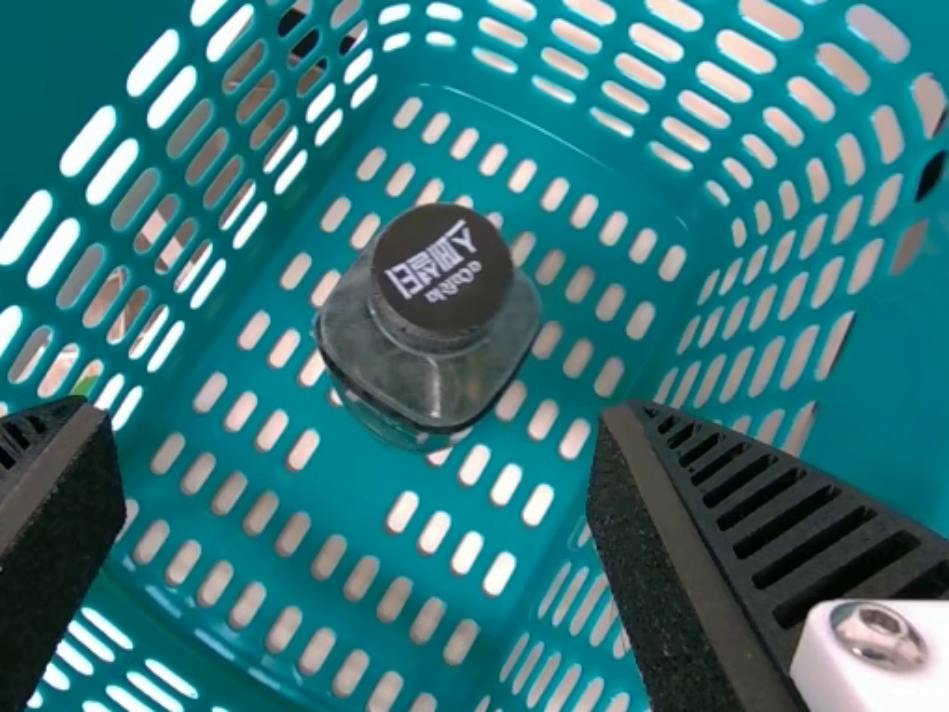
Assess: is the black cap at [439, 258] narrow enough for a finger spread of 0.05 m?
yes
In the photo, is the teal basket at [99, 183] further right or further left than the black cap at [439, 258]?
left
